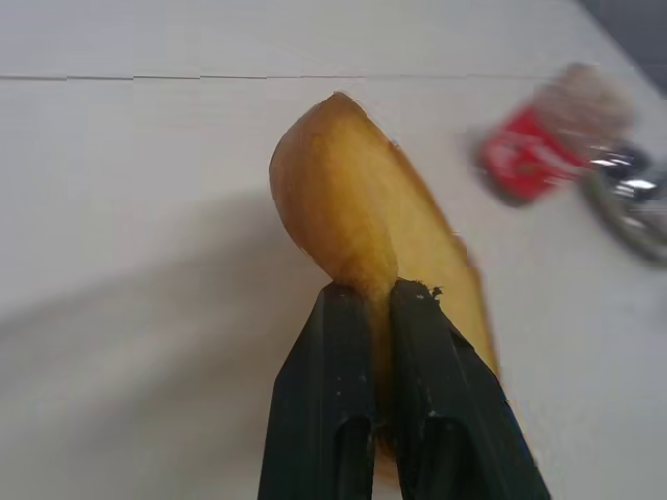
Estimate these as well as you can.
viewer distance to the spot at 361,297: 8 cm
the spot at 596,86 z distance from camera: 25 cm
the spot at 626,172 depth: 38 cm
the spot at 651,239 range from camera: 34 cm
